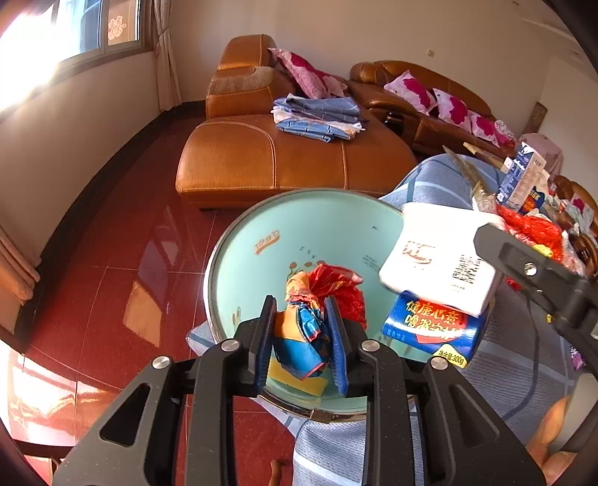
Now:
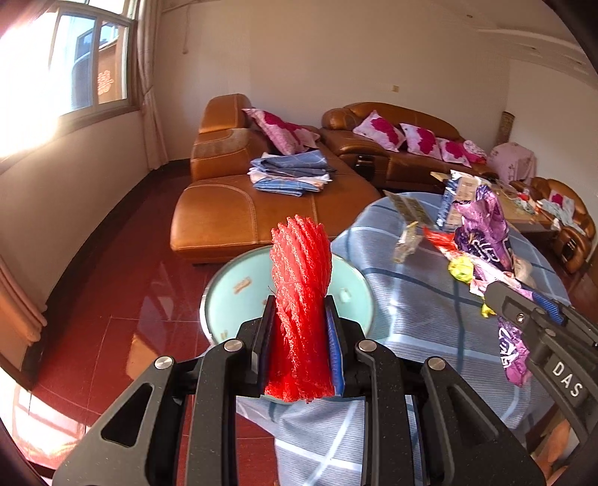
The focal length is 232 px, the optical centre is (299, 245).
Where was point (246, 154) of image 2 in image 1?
[269, 93]
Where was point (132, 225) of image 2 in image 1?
[137, 168]
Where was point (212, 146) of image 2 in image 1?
[232, 82]
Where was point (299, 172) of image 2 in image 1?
[329, 116]
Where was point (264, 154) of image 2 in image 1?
[290, 95]
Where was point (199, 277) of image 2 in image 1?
[205, 224]
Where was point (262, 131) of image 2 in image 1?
[288, 72]
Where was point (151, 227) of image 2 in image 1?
[158, 169]
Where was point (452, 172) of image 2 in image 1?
[523, 145]
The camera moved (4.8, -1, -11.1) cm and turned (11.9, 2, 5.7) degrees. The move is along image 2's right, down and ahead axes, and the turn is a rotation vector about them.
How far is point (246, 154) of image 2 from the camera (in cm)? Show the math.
Same point in image 1: (269, 93)
Lens distortion: too large to triangulate
Depth ≈ 116.0 cm
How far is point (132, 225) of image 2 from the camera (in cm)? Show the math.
Same point in image 1: (137, 168)
Lens distortion: too large to triangulate
Depth ≈ 146.1 cm
